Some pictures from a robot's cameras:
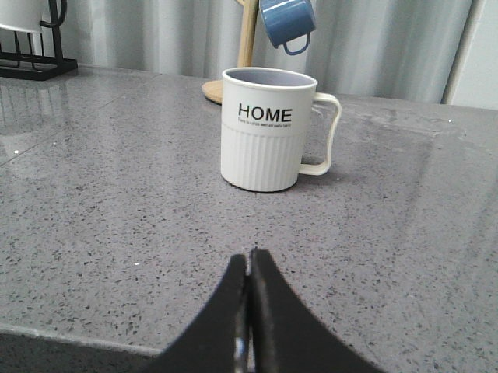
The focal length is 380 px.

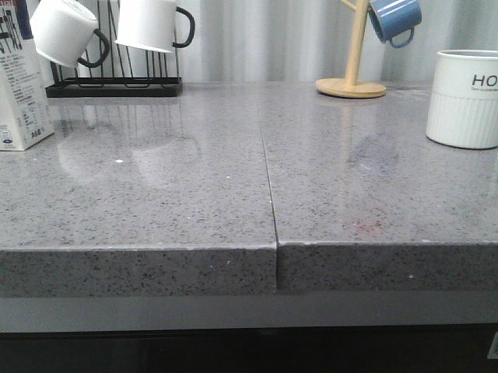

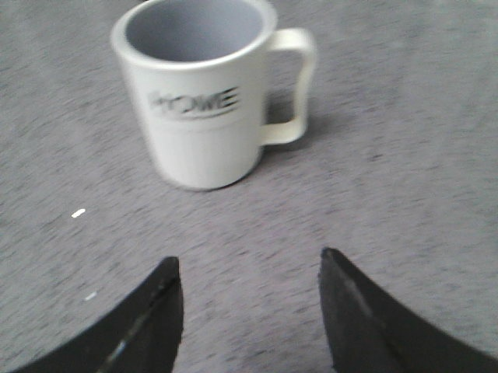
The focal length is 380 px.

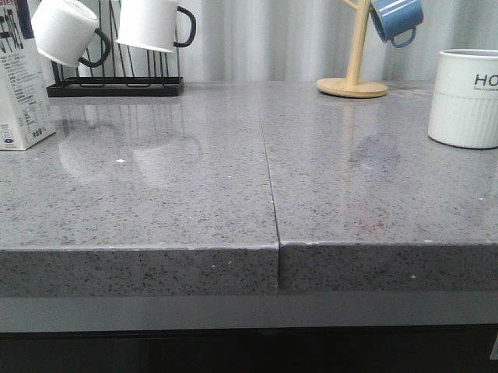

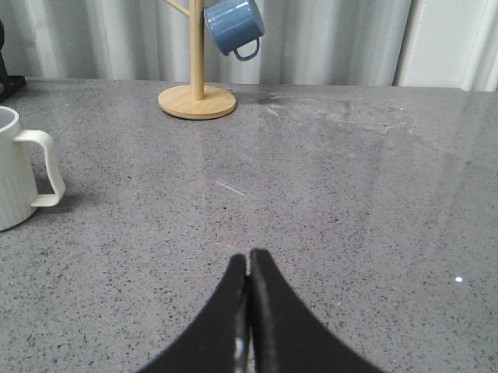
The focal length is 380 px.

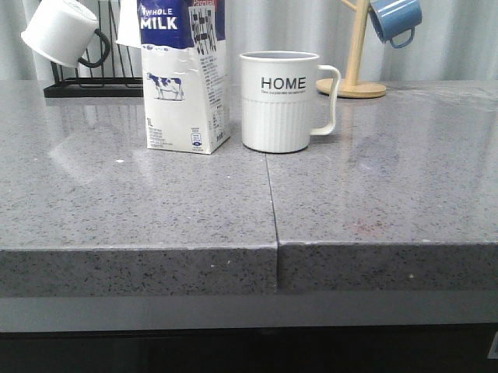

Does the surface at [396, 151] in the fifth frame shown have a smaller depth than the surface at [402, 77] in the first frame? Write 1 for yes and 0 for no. 1
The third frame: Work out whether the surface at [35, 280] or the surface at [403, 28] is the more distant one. surface at [403, 28]
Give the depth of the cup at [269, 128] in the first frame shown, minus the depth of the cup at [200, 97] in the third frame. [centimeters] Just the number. 12.1
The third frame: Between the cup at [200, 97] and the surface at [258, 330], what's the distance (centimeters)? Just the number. 12.1
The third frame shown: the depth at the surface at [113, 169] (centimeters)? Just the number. 26.9
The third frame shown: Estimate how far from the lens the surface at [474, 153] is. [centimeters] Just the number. 26.8
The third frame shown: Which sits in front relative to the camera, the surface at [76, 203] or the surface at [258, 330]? surface at [258, 330]
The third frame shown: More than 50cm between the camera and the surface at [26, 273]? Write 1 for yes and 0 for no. 0
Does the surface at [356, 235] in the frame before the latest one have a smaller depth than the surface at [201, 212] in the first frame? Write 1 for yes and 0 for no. 0
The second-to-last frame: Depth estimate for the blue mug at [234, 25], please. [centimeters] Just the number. 53.1
